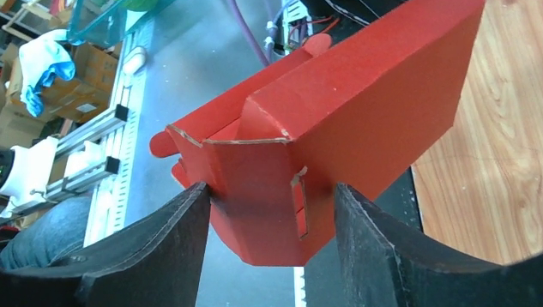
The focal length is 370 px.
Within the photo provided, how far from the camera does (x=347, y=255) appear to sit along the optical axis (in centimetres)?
11.2

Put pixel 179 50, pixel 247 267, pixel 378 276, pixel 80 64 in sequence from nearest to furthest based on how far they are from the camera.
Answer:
pixel 378 276, pixel 247 267, pixel 179 50, pixel 80 64

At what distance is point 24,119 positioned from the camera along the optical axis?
10.768ft

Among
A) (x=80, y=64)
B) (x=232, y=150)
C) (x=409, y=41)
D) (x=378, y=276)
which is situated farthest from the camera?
(x=80, y=64)

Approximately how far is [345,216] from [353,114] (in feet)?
0.12

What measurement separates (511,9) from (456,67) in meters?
0.21

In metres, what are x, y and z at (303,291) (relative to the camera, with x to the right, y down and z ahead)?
(0.031, 0.133, 0.356)

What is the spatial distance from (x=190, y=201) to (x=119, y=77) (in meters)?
0.78

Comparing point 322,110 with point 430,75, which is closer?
point 322,110

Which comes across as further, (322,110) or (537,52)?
(537,52)

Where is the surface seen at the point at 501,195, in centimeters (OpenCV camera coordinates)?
(17.6, 3.2, 28.1)

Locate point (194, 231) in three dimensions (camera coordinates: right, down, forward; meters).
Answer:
(-0.025, 0.025, 0.117)

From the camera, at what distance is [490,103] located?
0.31 m

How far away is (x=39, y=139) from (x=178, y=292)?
3.81 meters

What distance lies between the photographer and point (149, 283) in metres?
0.08

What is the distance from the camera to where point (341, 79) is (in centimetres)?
13.1

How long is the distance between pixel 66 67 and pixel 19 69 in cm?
92.4

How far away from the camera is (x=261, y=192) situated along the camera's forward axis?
133 mm

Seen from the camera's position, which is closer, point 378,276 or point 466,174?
point 378,276

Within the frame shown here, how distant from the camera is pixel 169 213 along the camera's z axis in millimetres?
108

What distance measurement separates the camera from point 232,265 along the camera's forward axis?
1.390 feet

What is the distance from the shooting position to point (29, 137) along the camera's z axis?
10.693ft
